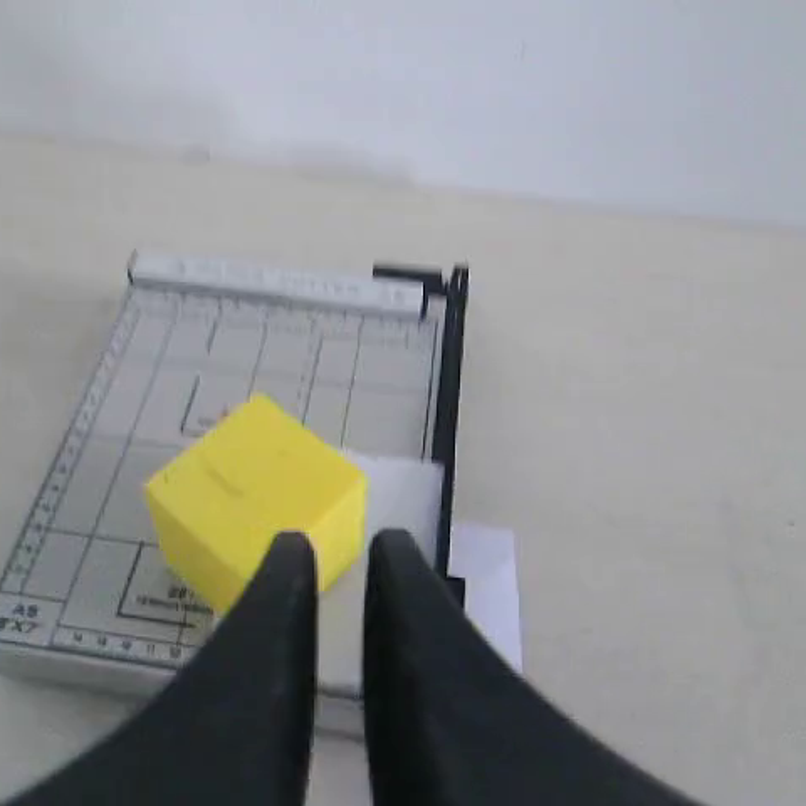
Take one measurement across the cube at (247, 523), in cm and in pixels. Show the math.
True size ~ 8.1 cm
Edge pixels: (189, 583), (326, 445)
Size in pixels = sqrt((326 - 189)**2 + (583 - 445)**2) = 194 px
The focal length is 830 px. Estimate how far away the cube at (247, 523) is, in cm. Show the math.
Distance from the camera = focal length * true size / size in pixels = 830 * 8.1 / 194 = 34.7 cm
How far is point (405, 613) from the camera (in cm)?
9.2
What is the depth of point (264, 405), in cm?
33.7
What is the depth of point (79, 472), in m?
0.387
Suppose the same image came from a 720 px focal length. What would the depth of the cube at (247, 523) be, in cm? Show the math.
Distance from the camera = focal length * true size / size in pixels = 720 * 8.1 / 194 = 30.1 cm
